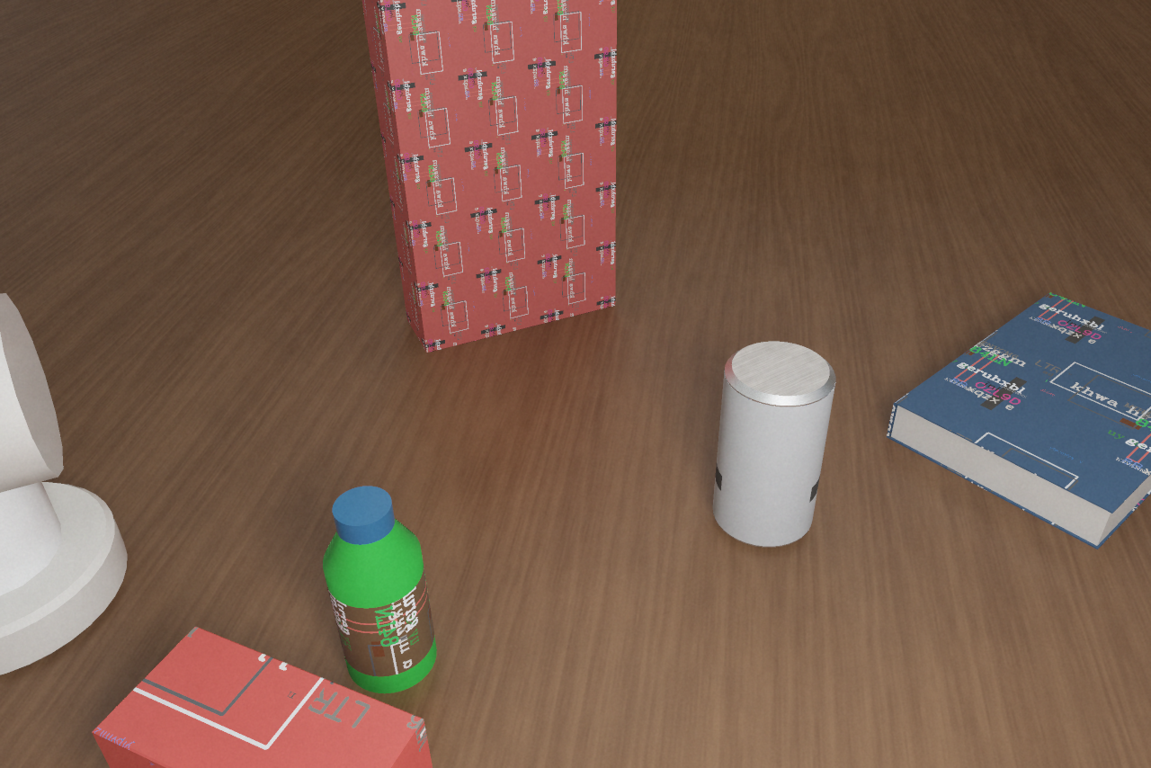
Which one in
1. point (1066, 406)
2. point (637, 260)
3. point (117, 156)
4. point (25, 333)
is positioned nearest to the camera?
point (25, 333)

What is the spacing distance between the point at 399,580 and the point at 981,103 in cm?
111.6

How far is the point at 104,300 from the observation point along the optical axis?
0.904 m

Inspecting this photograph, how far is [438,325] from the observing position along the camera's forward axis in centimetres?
81.0

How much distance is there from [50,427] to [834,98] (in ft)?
3.550

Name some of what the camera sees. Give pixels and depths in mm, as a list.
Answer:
- book (1044, 416): 680 mm

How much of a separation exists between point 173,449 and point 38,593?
0.178m

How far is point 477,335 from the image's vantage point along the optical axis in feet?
2.730

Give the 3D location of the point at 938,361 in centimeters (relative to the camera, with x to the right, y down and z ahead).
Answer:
(29.9, -1.8, 79.5)

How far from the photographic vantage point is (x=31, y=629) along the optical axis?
1.795ft

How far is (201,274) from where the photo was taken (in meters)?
0.942

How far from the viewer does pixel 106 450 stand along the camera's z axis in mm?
722

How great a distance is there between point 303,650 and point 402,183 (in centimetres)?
35.5

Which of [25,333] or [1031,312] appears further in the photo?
[1031,312]

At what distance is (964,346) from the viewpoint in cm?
81.3

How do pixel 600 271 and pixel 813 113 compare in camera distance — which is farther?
pixel 813 113

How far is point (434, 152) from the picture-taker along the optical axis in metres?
0.727

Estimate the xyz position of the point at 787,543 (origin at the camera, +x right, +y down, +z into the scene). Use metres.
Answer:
(0.137, 0.103, 0.622)
